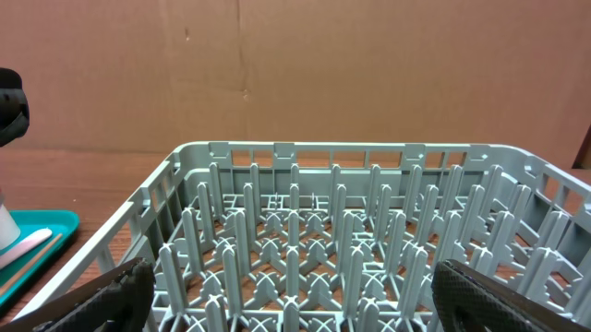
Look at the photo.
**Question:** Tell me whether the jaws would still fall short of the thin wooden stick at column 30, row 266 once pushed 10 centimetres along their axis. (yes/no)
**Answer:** yes

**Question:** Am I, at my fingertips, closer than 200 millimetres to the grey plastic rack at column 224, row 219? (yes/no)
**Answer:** no

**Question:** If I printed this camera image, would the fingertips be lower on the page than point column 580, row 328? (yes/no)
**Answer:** no

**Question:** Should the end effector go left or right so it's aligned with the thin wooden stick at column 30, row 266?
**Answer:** left

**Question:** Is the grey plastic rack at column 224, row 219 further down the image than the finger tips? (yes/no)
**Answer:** no

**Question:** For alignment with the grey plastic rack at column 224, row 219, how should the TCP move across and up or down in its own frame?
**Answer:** left: 9.7 centimetres, then down: 17.4 centimetres

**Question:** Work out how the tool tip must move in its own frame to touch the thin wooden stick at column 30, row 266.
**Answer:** left: 30.0 centimetres, then down: 17.4 centimetres, then forward: 18.5 centimetres

